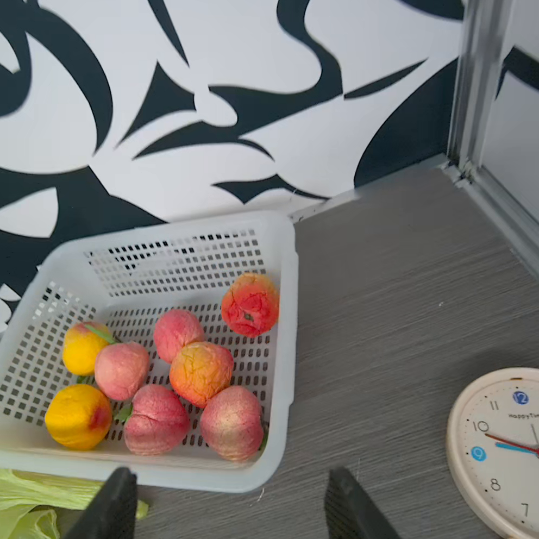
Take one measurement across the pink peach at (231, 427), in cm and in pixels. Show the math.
True span ≈ 5.8 cm
Edges: (210, 446), (259, 403)
Apparent span = √((259 − 210)² + (446 − 403)²) = 65 px
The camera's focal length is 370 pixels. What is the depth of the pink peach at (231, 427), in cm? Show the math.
Depth = focal length × true span ÷ apparent span = 370 × 5.8 ÷ 65 = 33.0 cm
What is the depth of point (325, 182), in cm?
52.5
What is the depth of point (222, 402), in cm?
35.0
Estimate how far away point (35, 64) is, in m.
0.37
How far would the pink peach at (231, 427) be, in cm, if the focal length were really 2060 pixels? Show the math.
Depth = focal length × true span ÷ apparent span = 2060 × 5.8 ÷ 65 = 183.8 cm
